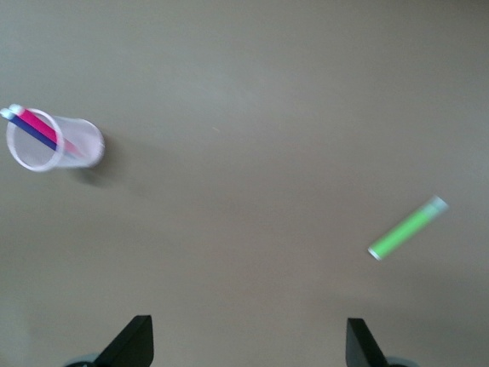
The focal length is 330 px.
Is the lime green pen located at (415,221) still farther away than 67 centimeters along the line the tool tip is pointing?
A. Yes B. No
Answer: B
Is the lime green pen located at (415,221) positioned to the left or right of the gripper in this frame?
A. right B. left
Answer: A
